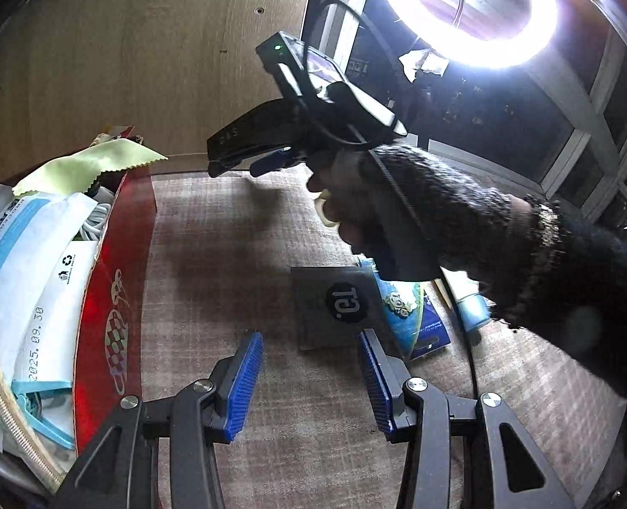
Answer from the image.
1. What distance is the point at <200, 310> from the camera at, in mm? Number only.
182
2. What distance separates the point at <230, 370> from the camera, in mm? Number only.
83
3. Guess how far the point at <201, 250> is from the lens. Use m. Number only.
0.217
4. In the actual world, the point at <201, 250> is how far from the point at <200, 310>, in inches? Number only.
2.4
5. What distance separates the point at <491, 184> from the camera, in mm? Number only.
507
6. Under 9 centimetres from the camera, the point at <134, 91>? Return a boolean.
False
